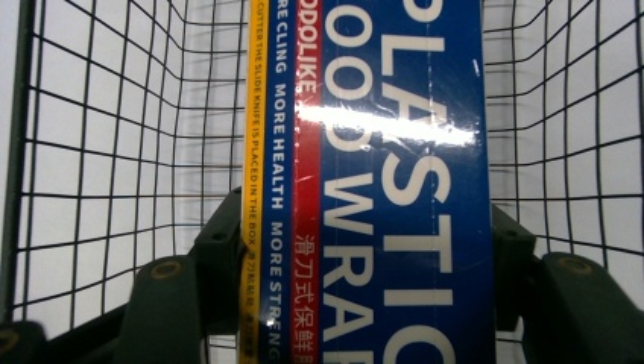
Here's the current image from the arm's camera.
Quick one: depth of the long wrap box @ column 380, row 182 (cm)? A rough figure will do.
~6 cm
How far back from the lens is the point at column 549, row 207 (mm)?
~123 mm
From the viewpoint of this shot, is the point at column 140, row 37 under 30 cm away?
Yes
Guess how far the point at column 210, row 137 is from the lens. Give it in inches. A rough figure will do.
~6 in
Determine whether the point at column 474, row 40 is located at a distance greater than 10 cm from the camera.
No
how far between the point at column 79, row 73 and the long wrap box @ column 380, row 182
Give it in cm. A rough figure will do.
~18 cm
